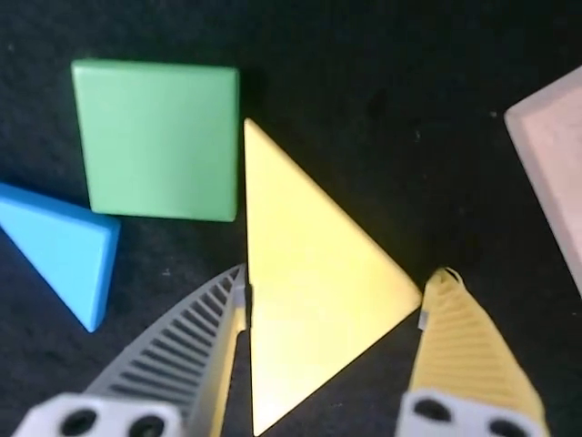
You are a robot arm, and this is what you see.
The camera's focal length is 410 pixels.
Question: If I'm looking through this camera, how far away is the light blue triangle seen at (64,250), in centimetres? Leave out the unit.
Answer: 10.5

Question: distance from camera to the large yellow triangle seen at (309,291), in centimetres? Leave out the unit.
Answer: 11.1

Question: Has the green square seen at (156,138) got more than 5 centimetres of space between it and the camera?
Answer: Yes.

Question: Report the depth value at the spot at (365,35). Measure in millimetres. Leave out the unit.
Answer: 87

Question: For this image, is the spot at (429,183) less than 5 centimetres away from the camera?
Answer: No.

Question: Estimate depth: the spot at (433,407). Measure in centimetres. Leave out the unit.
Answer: 7.3

